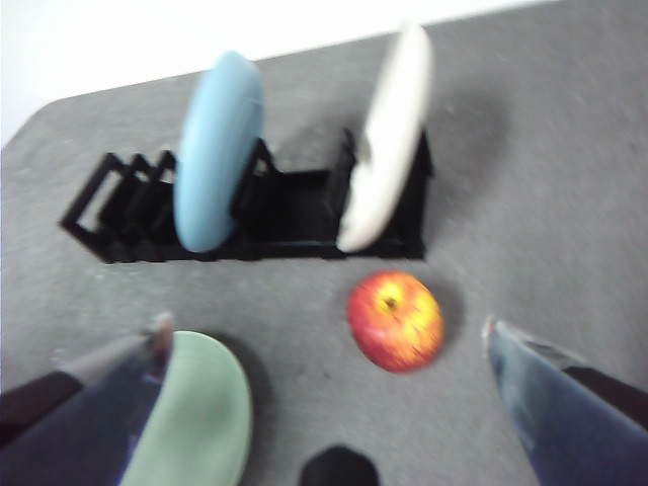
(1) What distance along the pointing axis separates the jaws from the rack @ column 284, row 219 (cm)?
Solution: About 36.9 centimeters.
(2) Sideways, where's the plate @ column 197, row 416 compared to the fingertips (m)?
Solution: Left 0.116 meters.
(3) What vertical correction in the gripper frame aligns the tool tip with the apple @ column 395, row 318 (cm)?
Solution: Down 9.6 centimeters.
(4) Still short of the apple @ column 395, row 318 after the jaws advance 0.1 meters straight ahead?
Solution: Yes.
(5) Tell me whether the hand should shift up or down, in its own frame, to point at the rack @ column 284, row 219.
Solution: Down.
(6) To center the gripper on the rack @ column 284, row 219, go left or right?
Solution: Left.
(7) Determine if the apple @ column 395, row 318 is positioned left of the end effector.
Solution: No.
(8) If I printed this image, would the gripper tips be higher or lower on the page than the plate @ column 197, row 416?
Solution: Higher.
